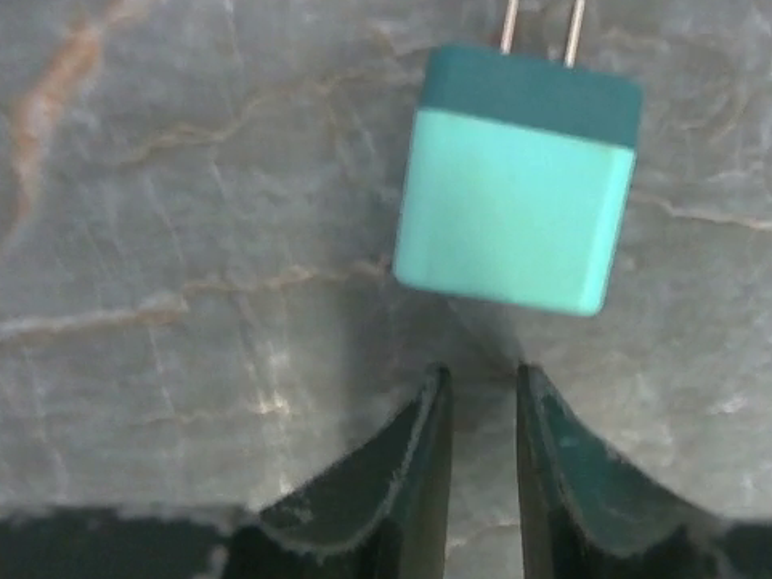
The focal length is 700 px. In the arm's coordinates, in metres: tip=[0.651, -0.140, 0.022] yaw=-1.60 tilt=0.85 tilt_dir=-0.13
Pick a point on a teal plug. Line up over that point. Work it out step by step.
Teal plug: at (524, 121)
Spot straight below the gripper: (479, 375)
Error right in the picture ≈ 0.006 m
Error up in the picture ≈ 0.050 m
Picture right, in the arm's axes = (cos(yaw), sin(yaw)) = (cos(-1.60), sin(-1.60)) = (-0.029, -1.000)
Picture up, in the arm's axes = (-sin(yaw), cos(yaw)) = (1.000, -0.029)
Move = error right · picture right + error up · picture up = 0.006 · (-0.029, -1.000) + 0.050 · (1.000, -0.029) = (0.050, -0.007) m
Target = tip + move = (0.651, -0.140) + (0.050, -0.007) = (0.701, -0.147) m
Distance to move = √(0.050² + (-0.007)²) = 0.050 m
Lined up before moving (within 0.02 m)? 0.050 ≥ 0.02, so no
